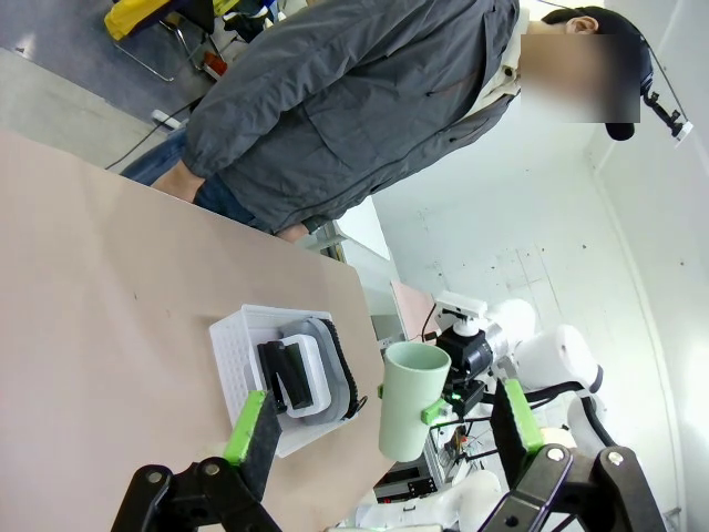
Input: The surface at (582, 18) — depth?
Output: 50.7 cm
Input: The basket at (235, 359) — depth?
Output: 55.9 cm
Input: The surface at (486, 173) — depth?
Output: 386.1 cm
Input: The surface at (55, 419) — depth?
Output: 29.6 cm
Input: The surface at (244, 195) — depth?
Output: 73.2 cm
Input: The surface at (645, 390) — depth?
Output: 316.4 cm
